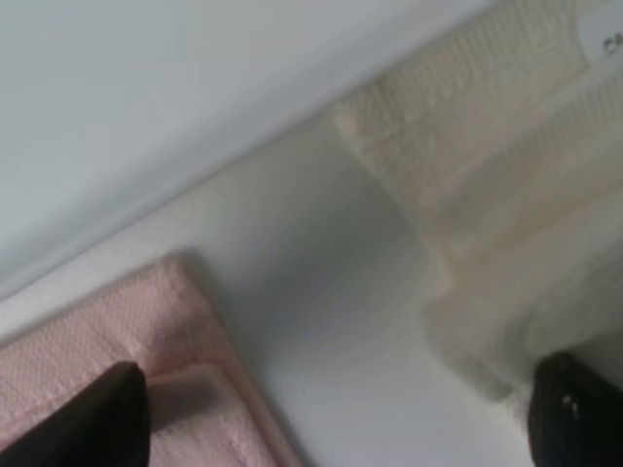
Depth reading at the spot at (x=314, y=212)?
0.115 m

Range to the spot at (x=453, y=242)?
0.116 m

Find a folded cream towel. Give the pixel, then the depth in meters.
(x=488, y=165), 0.112 m

